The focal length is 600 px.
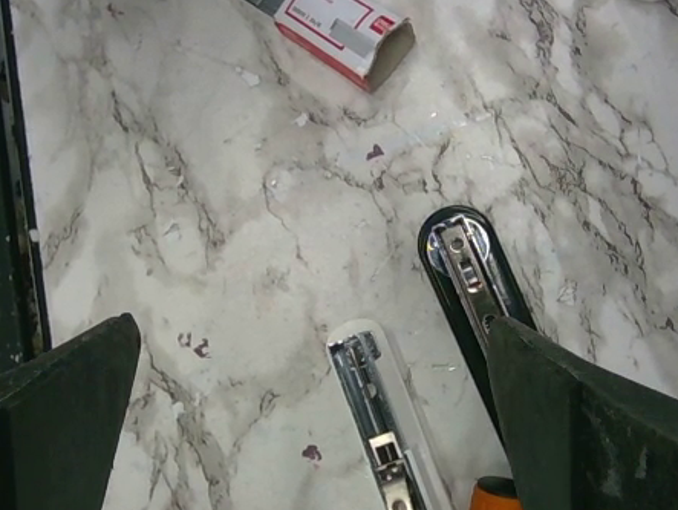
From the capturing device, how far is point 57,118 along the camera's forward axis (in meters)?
0.370

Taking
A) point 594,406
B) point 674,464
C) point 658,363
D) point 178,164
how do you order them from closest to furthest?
point 674,464 < point 594,406 < point 658,363 < point 178,164

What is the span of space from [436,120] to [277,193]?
3.57 inches

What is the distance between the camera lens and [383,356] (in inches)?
10.93

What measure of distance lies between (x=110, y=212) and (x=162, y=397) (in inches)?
4.41

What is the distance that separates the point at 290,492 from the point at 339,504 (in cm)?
2.5

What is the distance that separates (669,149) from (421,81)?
0.121 meters

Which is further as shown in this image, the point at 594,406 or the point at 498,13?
the point at 498,13

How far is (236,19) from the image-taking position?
34.6cm

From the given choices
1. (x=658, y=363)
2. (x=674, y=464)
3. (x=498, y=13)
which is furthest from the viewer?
(x=498, y=13)

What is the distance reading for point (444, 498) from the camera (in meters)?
0.263

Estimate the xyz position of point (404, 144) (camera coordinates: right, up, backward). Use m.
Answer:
(0.033, 0.056, -0.305)

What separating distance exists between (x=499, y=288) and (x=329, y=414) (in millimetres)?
102

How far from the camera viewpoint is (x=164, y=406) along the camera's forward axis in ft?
1.036

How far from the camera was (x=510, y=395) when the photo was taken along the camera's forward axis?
130 mm

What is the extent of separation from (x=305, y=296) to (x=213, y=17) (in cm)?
17.6

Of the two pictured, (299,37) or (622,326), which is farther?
(299,37)

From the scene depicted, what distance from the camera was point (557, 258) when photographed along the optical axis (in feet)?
0.903

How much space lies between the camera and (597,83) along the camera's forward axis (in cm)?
28.4

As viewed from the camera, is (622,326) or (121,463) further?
(121,463)

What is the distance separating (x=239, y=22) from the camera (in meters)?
0.346

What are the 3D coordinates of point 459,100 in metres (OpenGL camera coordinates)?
(0.060, 0.077, -0.301)

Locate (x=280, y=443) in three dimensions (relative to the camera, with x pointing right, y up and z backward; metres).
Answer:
(-0.029, -0.093, -0.295)
